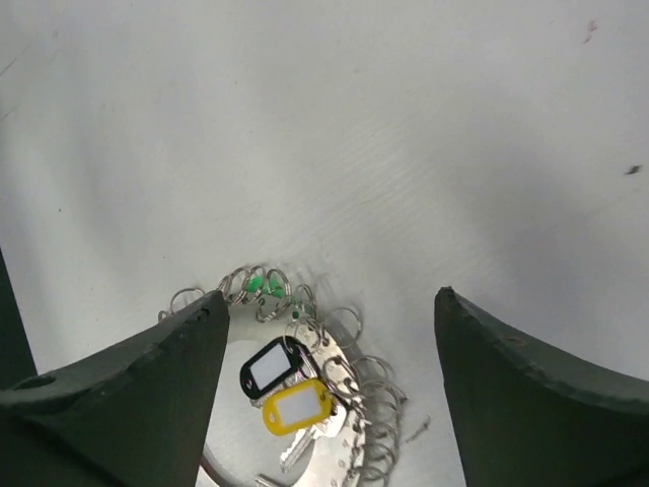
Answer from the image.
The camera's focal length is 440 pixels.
[INFO] depth to pixel <480, 163>: 22 centimeters
[INFO] camera distance difference pixel <118, 234> vs pixel <602, 288>: 12 centimeters
[INFO] est. distance pixel <602, 288> to pixel <605, 49>: 11 centimeters
[INFO] pixel <605, 49> depth estimate: 20 centimeters
[INFO] farther of pixel <264, 416> and pixel <209, 211>: pixel <209, 211>
[INFO] distance from camera to pixel <400, 428>: 22 centimeters
[INFO] true distance pixel <118, 234> to pixel <209, 211>: 8 centimeters
